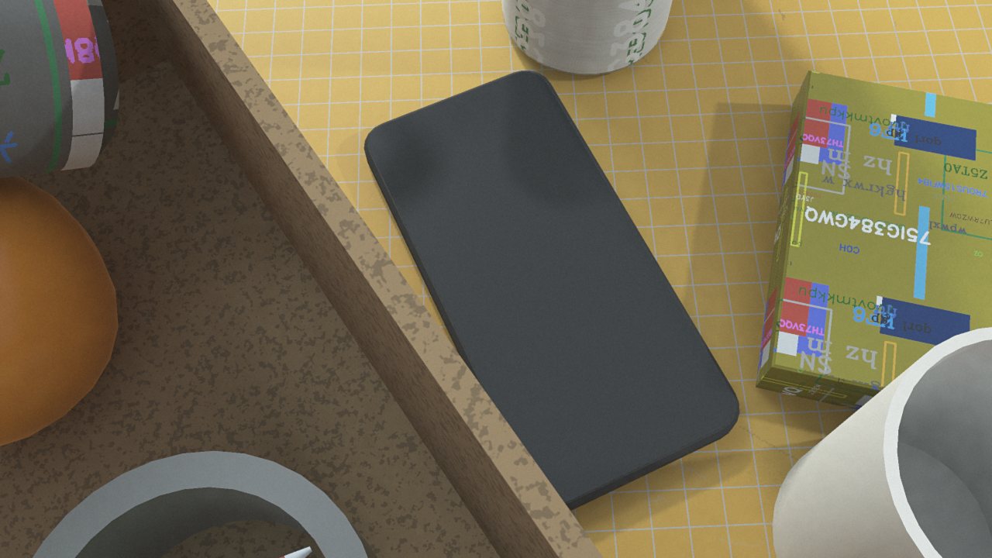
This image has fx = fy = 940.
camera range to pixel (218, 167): 0.346 meters.
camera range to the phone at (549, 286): 0.320 meters.
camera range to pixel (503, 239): 0.327 meters.
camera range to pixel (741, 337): 0.320 meters.
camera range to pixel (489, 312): 0.316 meters.
